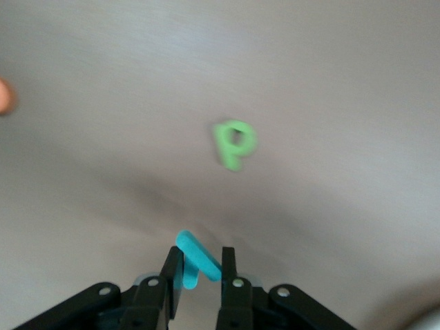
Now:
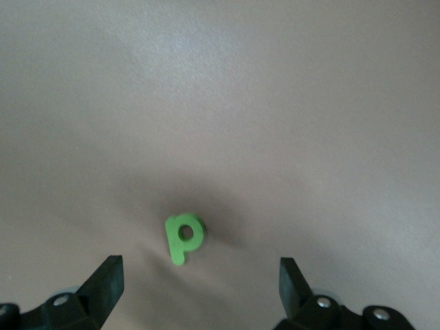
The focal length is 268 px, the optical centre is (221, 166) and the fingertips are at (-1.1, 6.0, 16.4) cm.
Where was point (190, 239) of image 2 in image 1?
[241, 145]
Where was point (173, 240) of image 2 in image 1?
[225, 145]
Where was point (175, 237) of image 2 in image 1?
[227, 142]
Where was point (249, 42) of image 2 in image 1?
out of view
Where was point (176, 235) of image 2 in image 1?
[228, 140]
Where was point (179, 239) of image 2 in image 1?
[231, 144]
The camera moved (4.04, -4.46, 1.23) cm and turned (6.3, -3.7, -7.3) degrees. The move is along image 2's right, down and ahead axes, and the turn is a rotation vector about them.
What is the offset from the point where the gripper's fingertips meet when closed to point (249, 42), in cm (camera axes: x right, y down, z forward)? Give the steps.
Match in image 1: out of view, so can't triangulate
Depth by eye ≈ 17.1 cm
Right of the camera = (x − centre x) × depth ÷ focal length = (249 − 221) × 17.1 ÷ 268 = 1.8 cm
Down from the camera = (y − centre y) × depth ÷ focal length = (42 − 166) × 17.1 ÷ 268 = -7.9 cm
Offset = (right, down, depth) − fingertips = (1.8, -7.9, 17.1) − (-1.1, 6.0, 16.4) = (2.9, -13.9, 0.7) cm
Would the fingertips close on that exact spot? no
